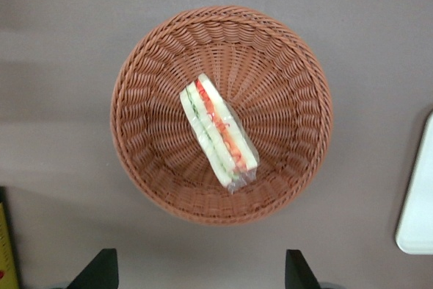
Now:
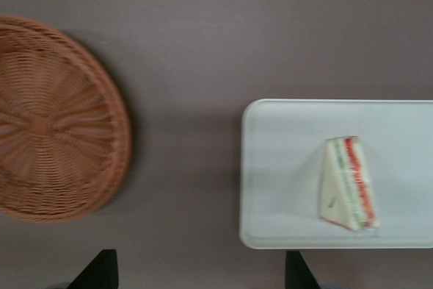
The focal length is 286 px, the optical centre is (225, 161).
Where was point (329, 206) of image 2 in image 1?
out of view
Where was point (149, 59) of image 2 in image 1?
[344, 57]
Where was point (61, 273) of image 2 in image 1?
[200, 277]
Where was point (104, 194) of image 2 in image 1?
[289, 197]
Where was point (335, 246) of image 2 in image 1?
out of view
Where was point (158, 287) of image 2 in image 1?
out of view
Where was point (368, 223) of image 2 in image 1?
out of view
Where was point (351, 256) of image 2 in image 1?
out of view
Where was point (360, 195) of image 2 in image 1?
out of view
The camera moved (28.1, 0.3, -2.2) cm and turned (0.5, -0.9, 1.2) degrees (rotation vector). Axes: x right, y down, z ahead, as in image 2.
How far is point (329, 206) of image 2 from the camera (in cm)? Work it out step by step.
Same point in image 1: out of view, so can't triangulate
Depth ≈ 45.9 cm
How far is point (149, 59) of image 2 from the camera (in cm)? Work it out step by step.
Same point in image 1: (344, 57)
Lens distortion: small
With the camera's turn undone = (344, 57) rotated by (-0.5, 0.9, -1.2) degrees = (347, 57)
Shift in x = 347 - 149 = 198 px
Pixels from centre = 347 - 225 = 122 px
Depth = (focal length · move right - pixels from centre · move ahead) / shift = (286 · 28.1 - 122 · (-2.2)) / 198 = (8036.6 - (-268.4)) / 198 = 8305 / 198 = 41.9 cm
